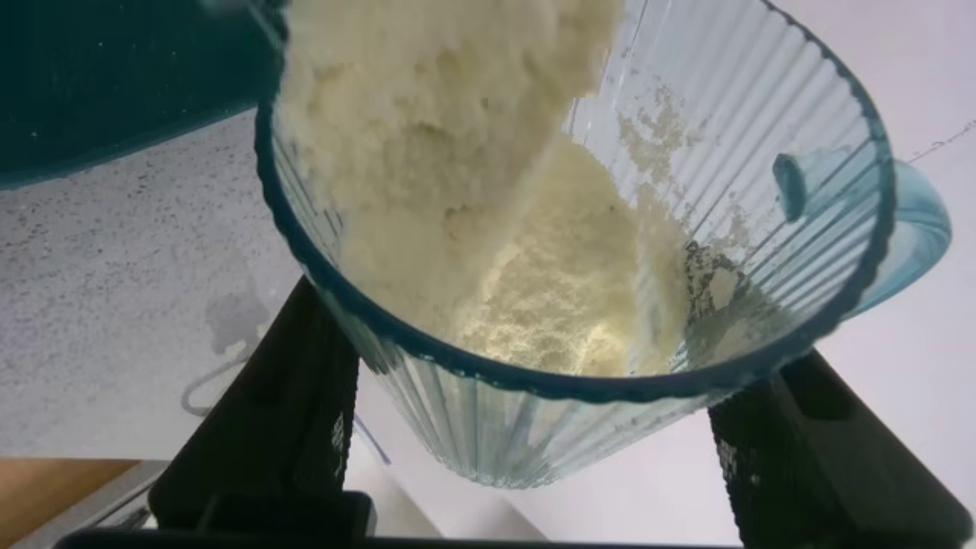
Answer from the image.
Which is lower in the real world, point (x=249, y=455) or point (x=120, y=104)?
Point (x=120, y=104).

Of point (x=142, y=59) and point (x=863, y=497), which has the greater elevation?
Point (x=863, y=497).

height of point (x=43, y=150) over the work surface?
About 79 mm.

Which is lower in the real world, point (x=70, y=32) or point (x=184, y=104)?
Point (x=70, y=32).

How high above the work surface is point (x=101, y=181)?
About 0 mm.

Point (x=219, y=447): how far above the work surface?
About 162 mm.

